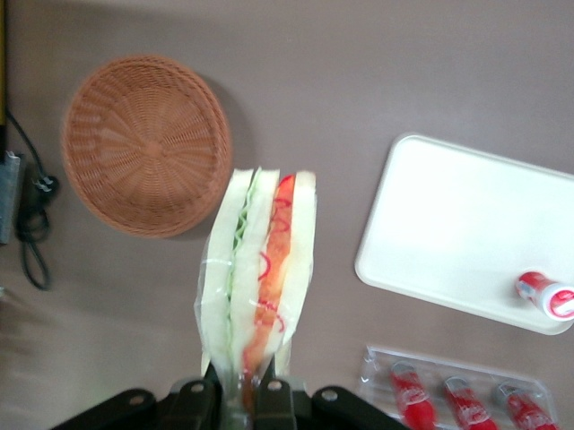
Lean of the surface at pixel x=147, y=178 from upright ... 90 degrees
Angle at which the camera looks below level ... 80 degrees
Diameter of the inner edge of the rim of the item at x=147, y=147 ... 27.1 centimetres
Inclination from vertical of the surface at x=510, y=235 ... 90 degrees
